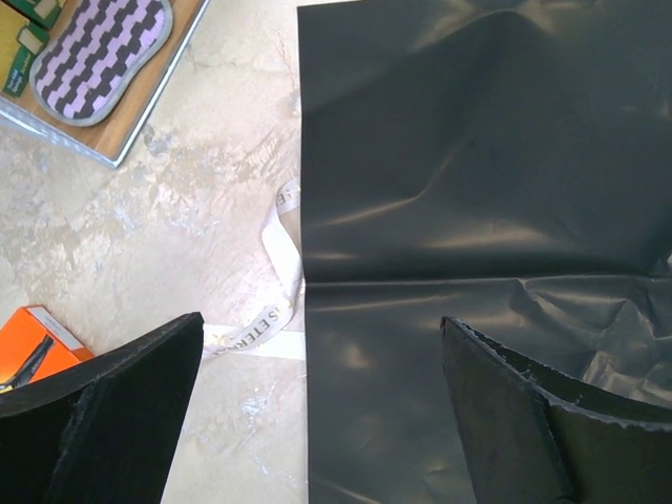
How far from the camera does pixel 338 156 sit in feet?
1.23

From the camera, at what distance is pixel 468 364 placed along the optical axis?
4.57 inches

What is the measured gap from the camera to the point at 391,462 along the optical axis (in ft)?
1.18

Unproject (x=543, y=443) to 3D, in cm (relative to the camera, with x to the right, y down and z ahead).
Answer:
(3.7, 3.5, 7.5)

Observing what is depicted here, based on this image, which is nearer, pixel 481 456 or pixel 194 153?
pixel 481 456

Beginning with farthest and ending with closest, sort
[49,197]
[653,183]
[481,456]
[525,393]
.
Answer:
1. [49,197]
2. [653,183]
3. [481,456]
4. [525,393]

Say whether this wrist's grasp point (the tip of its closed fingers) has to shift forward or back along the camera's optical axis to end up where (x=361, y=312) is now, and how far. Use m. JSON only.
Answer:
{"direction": "forward", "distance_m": 0.218}

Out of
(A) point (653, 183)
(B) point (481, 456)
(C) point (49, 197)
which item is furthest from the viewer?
(C) point (49, 197)

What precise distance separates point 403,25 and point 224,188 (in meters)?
0.23

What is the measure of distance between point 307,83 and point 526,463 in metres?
0.37

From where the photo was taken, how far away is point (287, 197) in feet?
1.24

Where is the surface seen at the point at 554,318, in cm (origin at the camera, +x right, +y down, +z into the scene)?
(18.3, 5.5, 35.1)

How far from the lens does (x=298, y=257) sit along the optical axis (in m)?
0.37

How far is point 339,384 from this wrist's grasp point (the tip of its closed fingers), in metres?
0.24

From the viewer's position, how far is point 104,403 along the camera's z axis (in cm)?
8.5

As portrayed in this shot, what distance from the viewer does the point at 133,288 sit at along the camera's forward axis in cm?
39.1

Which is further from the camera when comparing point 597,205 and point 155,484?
point 597,205

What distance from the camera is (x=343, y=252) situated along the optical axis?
1.206 feet

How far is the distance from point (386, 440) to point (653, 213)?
0.993 ft

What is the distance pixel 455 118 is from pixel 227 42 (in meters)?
0.23

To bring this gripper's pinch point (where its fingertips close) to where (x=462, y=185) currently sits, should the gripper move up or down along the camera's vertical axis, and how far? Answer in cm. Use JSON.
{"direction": "up", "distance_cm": 8.7}

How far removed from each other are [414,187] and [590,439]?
0.32 metres

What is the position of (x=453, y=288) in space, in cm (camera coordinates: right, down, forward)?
(9.7, 2.9, 36.0)

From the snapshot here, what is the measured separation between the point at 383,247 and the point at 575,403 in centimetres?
29.6

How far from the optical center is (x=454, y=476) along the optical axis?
0.35 m

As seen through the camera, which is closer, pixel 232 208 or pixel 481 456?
pixel 481 456

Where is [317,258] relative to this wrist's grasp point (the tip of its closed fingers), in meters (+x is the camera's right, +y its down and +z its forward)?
(-0.014, -0.021, 0.220)
